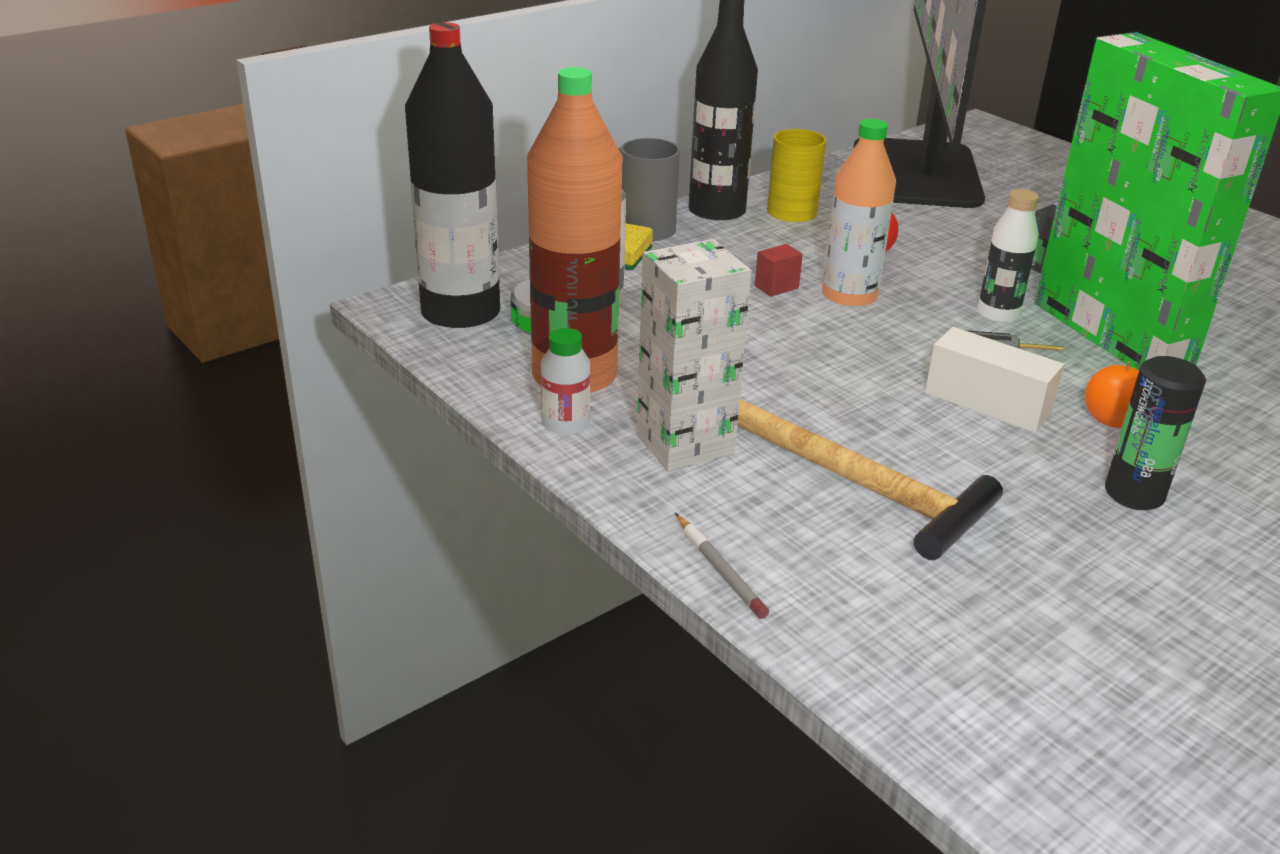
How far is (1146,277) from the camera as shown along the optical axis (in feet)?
4.136

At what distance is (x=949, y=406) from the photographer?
1233 mm

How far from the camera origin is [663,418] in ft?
3.629

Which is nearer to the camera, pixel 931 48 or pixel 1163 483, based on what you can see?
pixel 1163 483

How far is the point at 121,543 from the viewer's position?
228.7cm

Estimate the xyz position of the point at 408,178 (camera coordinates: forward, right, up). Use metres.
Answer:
(1.506, -0.283, 0.304)

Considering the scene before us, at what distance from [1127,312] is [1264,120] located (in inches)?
9.25

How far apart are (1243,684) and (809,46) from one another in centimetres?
121.0

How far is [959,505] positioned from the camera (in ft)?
3.458

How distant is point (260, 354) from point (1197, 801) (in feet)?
7.963

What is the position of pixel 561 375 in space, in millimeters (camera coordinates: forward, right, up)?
(1135, -72, 48)

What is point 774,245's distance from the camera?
5.018 feet

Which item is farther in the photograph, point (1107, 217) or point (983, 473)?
point (1107, 217)

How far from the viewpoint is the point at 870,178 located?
4.339 ft

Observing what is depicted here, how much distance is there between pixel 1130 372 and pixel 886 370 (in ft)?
0.781

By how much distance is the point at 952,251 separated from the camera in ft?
5.022

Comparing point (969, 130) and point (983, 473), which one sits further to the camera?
point (969, 130)
